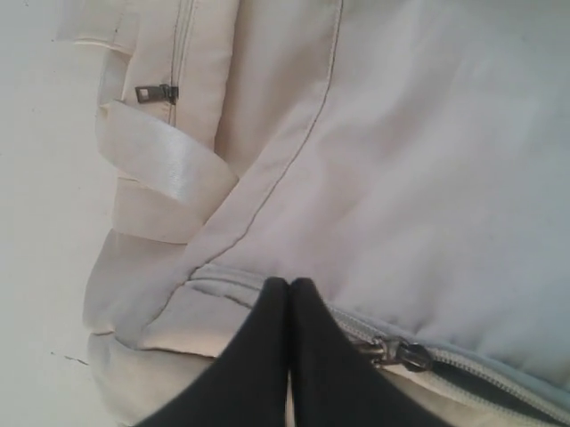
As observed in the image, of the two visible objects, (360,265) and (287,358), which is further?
(360,265)

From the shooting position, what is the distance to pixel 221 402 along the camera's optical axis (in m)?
0.064

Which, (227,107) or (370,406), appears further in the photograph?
(227,107)

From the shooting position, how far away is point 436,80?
9.71 inches

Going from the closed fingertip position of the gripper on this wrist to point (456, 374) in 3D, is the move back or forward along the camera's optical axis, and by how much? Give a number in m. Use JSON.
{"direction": "forward", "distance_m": 0.036}

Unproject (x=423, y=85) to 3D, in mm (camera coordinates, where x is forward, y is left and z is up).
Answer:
(249, -79, 61)

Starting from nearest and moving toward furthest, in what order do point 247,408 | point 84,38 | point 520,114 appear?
point 247,408, point 520,114, point 84,38

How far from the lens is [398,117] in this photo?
250mm

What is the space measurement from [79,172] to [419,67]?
0.974 feet

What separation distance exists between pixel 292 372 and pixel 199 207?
0.161m

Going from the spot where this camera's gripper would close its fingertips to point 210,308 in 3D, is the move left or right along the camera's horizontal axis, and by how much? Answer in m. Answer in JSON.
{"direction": "left", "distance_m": 0.033}

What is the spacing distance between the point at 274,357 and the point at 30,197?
39.6 cm

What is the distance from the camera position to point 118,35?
0.364 metres

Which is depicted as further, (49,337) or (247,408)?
(49,337)

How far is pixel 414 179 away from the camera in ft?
0.771

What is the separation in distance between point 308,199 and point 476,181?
3.44 inches

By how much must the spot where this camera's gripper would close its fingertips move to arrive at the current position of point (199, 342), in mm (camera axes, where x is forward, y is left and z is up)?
(61, 36, -29)

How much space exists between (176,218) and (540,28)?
0.766ft

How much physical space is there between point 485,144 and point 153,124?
18.7 cm

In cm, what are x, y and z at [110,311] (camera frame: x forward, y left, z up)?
(21.3, 8.4, -5.7)

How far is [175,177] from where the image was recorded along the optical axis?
0.818 feet

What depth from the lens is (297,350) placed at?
0.293 feet

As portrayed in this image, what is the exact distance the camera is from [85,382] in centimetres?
38.1

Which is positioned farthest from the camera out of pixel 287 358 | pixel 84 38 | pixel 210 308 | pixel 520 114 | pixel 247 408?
pixel 84 38

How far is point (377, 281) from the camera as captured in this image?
208mm

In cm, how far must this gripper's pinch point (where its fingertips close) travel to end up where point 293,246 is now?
10.8

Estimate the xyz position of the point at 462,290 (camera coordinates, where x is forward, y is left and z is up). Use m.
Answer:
(0.199, -0.081, -0.044)
